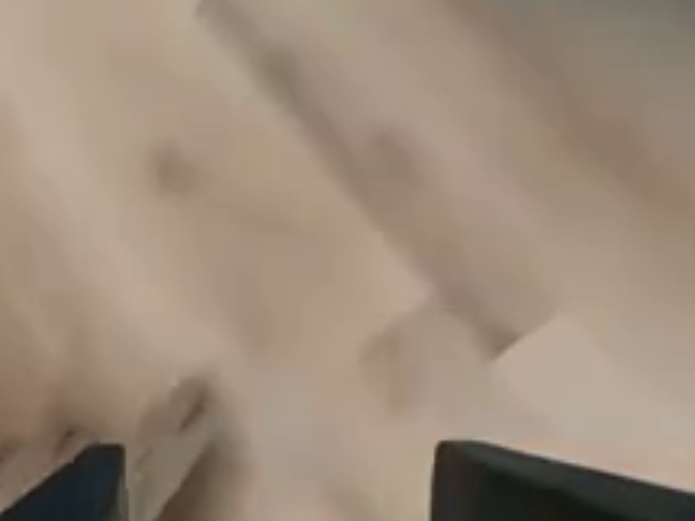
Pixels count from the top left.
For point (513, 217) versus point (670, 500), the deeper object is point (513, 217).
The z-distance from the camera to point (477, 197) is 386 millimeters.
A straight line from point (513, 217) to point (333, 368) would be 83 millimeters long.
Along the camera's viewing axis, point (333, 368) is 375 millimeters out.
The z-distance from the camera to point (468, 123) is 396 millimeters.
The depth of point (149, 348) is 390 millimeters.
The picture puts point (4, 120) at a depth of 438 millimeters.
